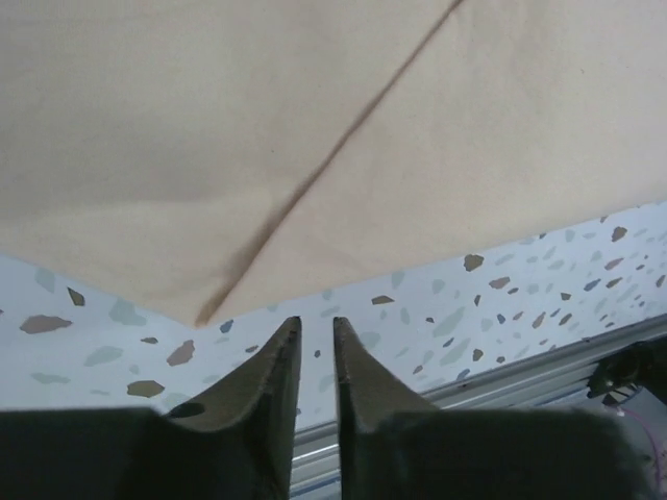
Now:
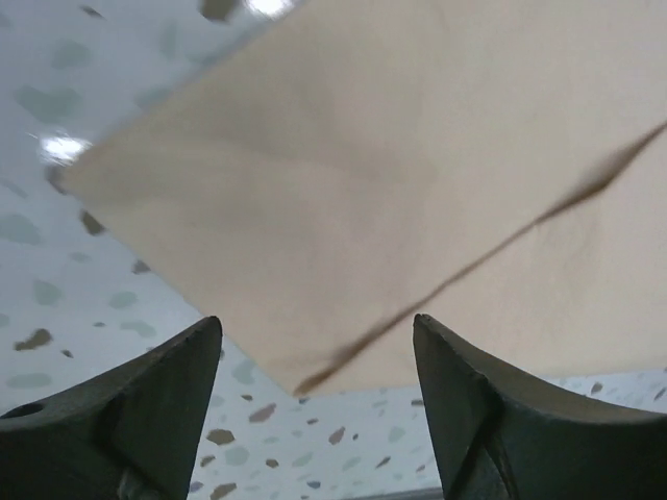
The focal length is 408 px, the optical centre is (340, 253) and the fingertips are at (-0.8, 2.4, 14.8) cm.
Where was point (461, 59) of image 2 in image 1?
out of view
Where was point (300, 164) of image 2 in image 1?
out of view
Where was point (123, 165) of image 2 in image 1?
out of view
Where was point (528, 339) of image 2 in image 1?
[491, 186]
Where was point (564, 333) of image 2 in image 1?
[540, 167]
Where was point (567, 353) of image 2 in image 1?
[552, 193]
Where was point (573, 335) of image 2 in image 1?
[555, 166]
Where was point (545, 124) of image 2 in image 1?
out of view
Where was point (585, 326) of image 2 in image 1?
[568, 149]
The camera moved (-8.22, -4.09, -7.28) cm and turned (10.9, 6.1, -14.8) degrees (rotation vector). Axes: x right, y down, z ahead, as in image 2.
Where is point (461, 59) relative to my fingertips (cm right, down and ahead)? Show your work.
In image 1: out of view, so can't triangulate
Depth ≈ 20.6 cm
Right of the camera = (x - centre x) × depth / focal length = (461 - 340) × 20.6 / 408 = 6.1 cm
Down from the camera = (y - centre y) × depth / focal length = (59 - 253) × 20.6 / 408 = -9.8 cm
From the fingertips = (right, down, depth) - fingertips = (6.1, -9.8, 20.6) - (-0.8, 2.4, 14.8) = (6.9, -12.2, 5.8) cm
Would closing now pinch that exact spot? no
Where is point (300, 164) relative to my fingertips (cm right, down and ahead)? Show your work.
In image 1: out of view, so can't triangulate
Depth ≈ 20.7 cm
Right of the camera = (x - centre x) × depth / focal length = (300 - 340) × 20.7 / 408 = -2.0 cm
Down from the camera = (y - centre y) × depth / focal length = (164 - 253) × 20.7 / 408 = -4.5 cm
From the fingertips = (right, down, depth) - fingertips = (-2.0, -4.5, 20.7) - (-0.8, 2.4, 14.8) = (-1.2, -6.9, 5.9) cm
Would closing now pinch that exact spot? no
